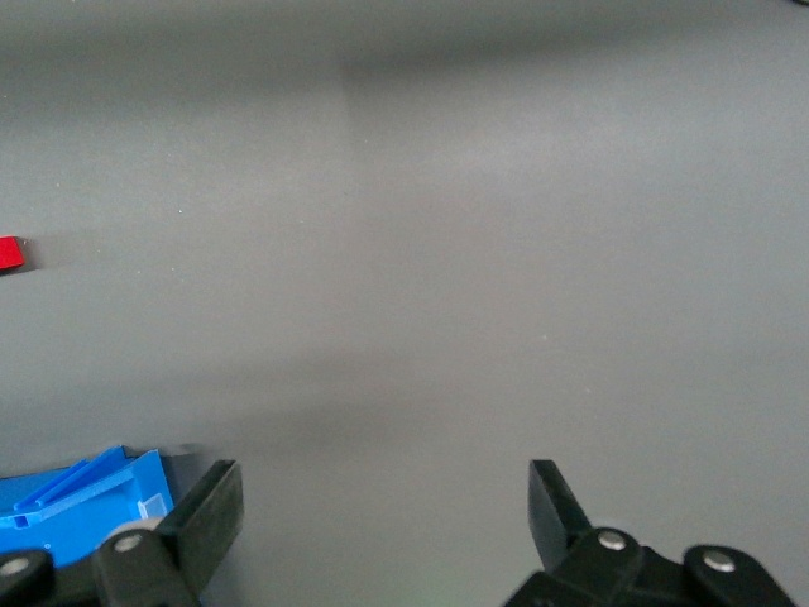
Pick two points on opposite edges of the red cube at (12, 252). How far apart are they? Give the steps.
Actual size ~ 3.8 cm
Opposite edges: (12, 237), (12, 268)
Size in pixels = 268 - 237 = 31 px
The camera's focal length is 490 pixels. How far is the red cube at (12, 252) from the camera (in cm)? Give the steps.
Distance = focal length * actual size / size in pixels = 490 * 3.8 / 31 = 60.1 cm
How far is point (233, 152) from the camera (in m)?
0.553
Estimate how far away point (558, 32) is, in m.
0.518
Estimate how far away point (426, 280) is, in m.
0.573
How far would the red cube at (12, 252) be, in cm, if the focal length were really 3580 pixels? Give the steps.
Distance = focal length * actual size / size in pixels = 3580 * 3.8 / 31 = 438.8 cm
